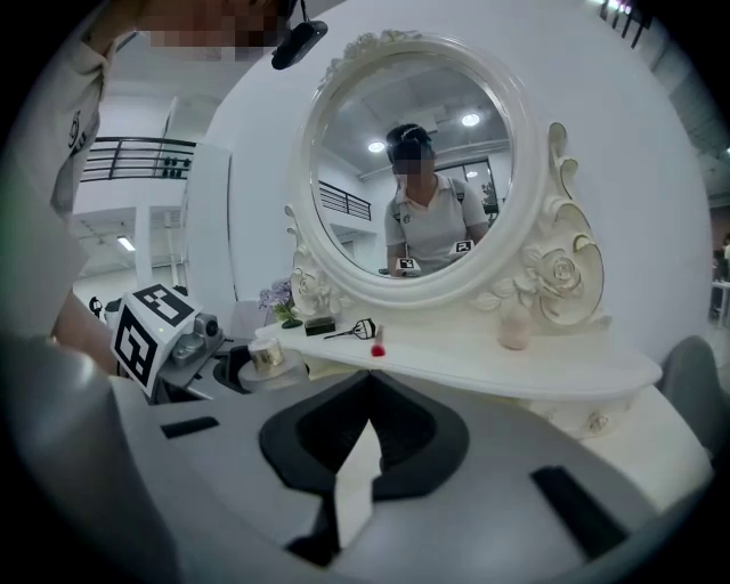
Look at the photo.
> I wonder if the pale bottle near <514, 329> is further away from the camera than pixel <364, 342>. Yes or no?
no
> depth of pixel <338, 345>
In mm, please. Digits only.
288
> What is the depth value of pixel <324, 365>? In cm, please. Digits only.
30.7
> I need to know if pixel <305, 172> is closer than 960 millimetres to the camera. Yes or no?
yes
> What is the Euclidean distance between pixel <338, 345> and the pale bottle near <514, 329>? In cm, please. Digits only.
27.2
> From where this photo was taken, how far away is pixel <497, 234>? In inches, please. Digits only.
8.1
